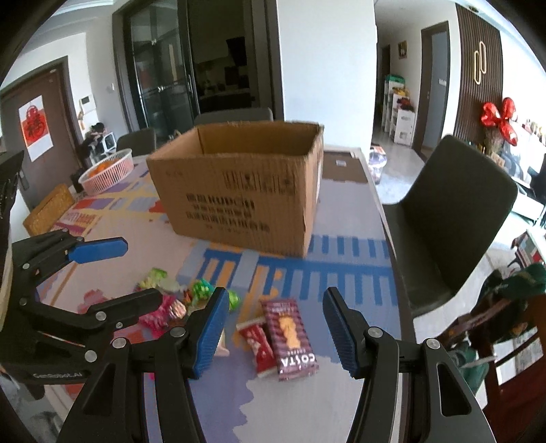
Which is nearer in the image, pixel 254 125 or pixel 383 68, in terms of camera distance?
pixel 254 125

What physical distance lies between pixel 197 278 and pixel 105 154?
2.24 metres

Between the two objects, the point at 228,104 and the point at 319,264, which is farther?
the point at 228,104

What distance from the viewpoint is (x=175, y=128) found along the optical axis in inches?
61.58

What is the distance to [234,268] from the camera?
282 mm

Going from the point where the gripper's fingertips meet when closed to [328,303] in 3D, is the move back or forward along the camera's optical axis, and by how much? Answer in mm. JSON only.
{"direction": "back", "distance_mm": 24}

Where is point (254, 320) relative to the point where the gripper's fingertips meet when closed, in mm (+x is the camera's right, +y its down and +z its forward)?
(-24, 54, 80)

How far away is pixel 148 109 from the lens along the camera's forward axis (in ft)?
4.75

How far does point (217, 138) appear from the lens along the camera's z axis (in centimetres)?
33.9

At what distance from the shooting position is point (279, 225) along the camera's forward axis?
24.9 cm

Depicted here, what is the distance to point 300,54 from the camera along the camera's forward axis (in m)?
0.91

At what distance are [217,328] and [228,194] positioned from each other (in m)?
0.17

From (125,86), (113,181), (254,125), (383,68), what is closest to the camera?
(254,125)

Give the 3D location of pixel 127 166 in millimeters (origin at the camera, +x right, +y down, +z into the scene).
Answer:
(-541, -248, 596)

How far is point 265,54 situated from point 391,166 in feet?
6.10

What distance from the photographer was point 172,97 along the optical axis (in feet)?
4.42

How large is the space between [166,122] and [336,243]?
6.368 ft

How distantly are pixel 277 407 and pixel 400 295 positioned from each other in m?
0.19

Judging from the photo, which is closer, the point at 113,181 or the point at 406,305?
the point at 406,305

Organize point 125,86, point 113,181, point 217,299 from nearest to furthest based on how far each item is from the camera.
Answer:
point 217,299 → point 113,181 → point 125,86

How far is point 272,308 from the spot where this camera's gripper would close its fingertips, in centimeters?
9.3

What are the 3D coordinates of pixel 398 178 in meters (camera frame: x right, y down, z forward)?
(1.299, -0.605, 1.918)

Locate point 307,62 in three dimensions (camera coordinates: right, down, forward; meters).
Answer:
(0.188, -1.036, 0.937)

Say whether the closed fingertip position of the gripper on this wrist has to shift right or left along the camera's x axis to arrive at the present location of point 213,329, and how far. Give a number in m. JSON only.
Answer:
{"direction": "left", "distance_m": 0.030}

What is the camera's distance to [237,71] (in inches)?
106.10

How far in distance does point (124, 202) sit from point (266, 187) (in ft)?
1.53

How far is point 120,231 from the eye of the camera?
36.4 centimetres
